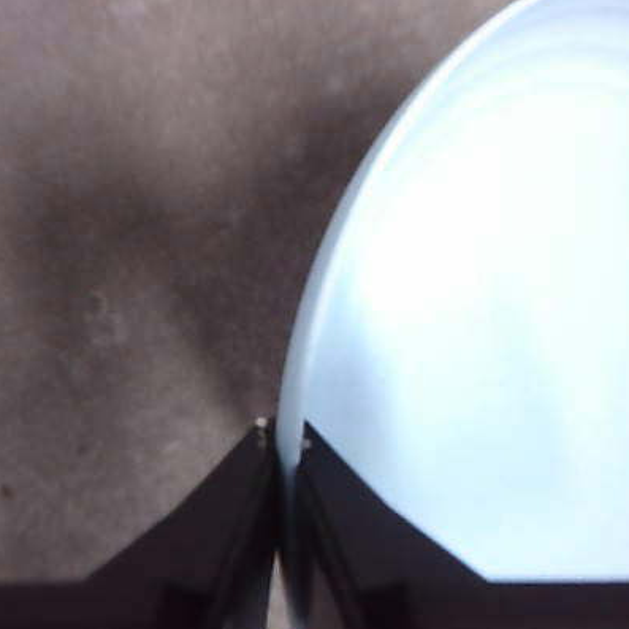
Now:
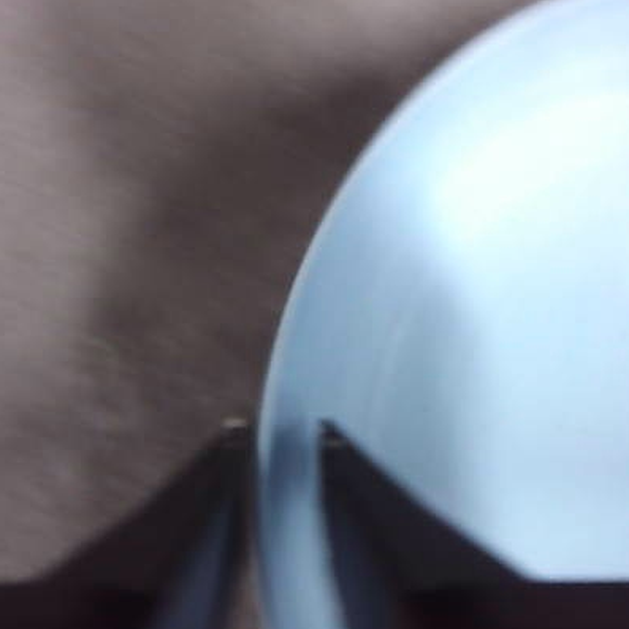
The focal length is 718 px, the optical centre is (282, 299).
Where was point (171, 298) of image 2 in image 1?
[137, 269]
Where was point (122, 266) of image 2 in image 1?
[105, 250]
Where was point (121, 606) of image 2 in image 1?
on the gripper
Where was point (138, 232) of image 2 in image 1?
[114, 229]
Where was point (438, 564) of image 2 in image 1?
on the gripper
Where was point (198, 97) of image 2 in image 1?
[151, 146]
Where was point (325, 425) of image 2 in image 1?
on the gripper
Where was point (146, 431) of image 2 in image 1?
[124, 350]
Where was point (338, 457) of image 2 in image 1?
on the gripper
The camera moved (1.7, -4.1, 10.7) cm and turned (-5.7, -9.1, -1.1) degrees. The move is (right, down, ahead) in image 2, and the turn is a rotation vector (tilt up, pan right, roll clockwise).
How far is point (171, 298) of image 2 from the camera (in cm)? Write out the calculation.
Same point in image 1: (137, 269)
Lens distortion: small
Without the rotation = (137, 269) rotated by (5.7, 9.1, 1.1) degrees = (254, 196)
Disparity in y = 196 - 298 = -102 px
Pixels from centre = 196 - 299 = -103 px
Depth = (focal length * move down - pixels from centre * move ahead) / disparity = (718 * (-4.1) - (-103) * 10.7) / (-102) = (-2943.8 - (-1102.1)) / (-102) = -1841.7 / (-102) = 18.1 cm
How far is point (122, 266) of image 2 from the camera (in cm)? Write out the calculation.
Same point in image 1: (105, 250)
Lens distortion: small
Without the rotation = (105, 250) rotated by (5.7, 9.1, 1.1) degrees = (223, 177)
Disparity in x = 223 - 122 = 101 px
Pixels from centre = 223 - 282 = -59 px
Depth = (focal length * move right - pixels from centre * move ahead) / disparity = (718 * 1.7 - (-59) * 10.7) / 101 = (1220.6 - (-631.3)) / 101 = 1851.9 / 101 = 18.3 cm
